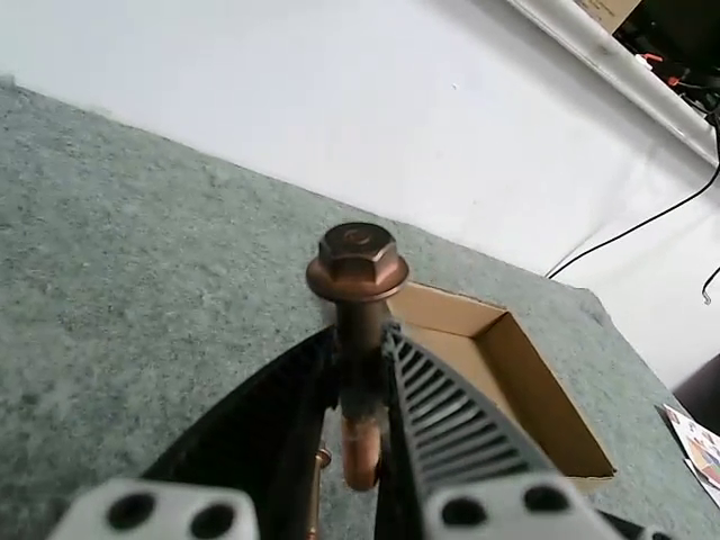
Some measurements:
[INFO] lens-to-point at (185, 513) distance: 7.4 cm
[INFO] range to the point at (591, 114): 56.8 cm
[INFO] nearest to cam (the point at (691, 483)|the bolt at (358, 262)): the bolt at (358, 262)
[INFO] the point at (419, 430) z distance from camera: 9.5 cm
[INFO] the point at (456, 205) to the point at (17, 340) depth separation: 36.7 cm
